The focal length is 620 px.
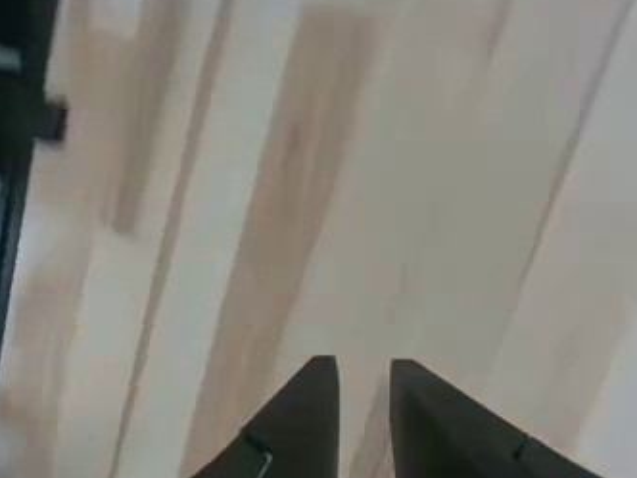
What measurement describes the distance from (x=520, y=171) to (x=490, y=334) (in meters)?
0.071

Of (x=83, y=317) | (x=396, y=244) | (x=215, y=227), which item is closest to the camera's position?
(x=396, y=244)

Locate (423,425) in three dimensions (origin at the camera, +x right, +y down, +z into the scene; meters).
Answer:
(0.014, 0.025, 0.082)

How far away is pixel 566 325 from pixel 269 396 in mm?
148

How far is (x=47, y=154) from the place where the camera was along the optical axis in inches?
14.00

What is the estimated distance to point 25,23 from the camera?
35.0 centimetres

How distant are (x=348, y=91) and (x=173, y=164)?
3.95 inches

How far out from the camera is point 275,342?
312 mm

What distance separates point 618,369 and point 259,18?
22.3 cm

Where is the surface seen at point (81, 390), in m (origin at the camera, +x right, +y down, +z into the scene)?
(-0.142, 0.091, 0.364)

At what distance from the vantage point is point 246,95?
12.02 inches

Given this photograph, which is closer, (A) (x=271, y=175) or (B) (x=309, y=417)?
(B) (x=309, y=417)

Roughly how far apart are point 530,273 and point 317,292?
9.8 cm

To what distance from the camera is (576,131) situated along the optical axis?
25.3 centimetres

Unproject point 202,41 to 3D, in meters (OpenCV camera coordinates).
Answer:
(-0.058, -0.097, 0.311)

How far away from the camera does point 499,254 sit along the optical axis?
0.880 feet

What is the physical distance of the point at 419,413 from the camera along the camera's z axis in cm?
8.4

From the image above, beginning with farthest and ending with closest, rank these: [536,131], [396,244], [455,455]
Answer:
[396,244]
[536,131]
[455,455]

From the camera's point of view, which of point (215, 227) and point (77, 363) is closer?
point (215, 227)

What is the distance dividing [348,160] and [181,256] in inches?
4.13

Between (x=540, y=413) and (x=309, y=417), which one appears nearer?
(x=309, y=417)

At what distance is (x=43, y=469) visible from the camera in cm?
38.3

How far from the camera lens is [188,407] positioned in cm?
33.6
